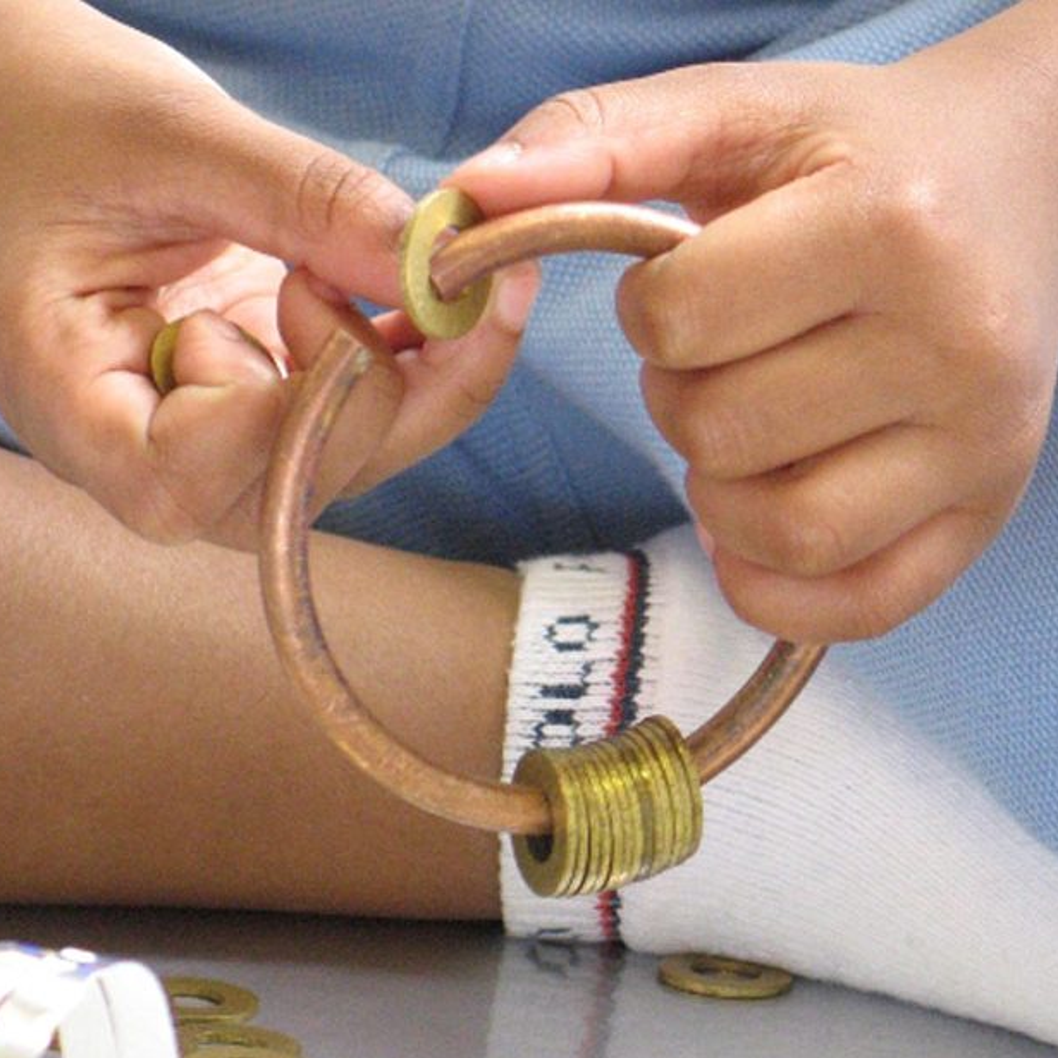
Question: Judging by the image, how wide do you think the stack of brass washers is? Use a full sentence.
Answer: A gripper closing on the stack of brass washers needs an opening of about 0.021 m.

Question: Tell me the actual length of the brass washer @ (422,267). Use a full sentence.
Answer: The overall length of the brass washer @ (422,267) works out to 0.019 m.

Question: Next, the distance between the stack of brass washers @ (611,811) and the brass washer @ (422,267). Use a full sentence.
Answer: The real-world distance between the stack of brass washers @ (611,811) and the brass washer @ (422,267) is approximately 0.083 m.

